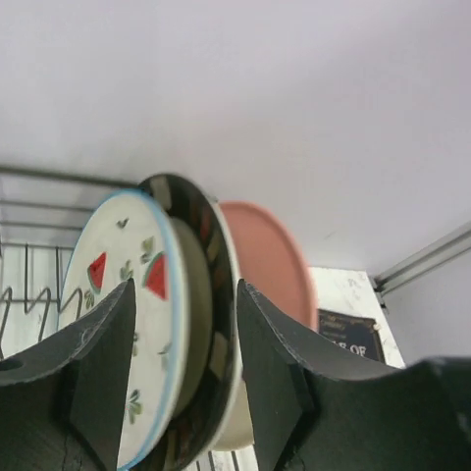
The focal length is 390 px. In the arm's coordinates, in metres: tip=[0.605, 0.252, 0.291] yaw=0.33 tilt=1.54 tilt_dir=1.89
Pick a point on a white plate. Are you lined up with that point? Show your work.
White plate: at (128, 239)
Spot straight below the gripper: (65, 431)
Offset right in the image ≈ -0.001 m
Offset up in the image ≈ 0.100 m
Image right, in the arm's axes = (cos(yaw), sin(yaw)) = (cos(0.33), sin(0.33)) = (0.946, 0.324)
Image up, in the arm's axes = (-sin(yaw), cos(yaw)) = (-0.324, 0.946)
Move = offset right × image right + offset up × image up = -0.001 × (0.946, 0.324) + 0.100 × (-0.324, 0.946) = (-0.033, 0.094) m
New position = tip + move = (0.605, 0.252) + (-0.033, 0.094) = (0.572, 0.346) m
Length of the move = √((-0.033)² + 0.094²) = 0.100 m
Lined up (within 0.02 m)? 0.100 ≥ 0.02, so no
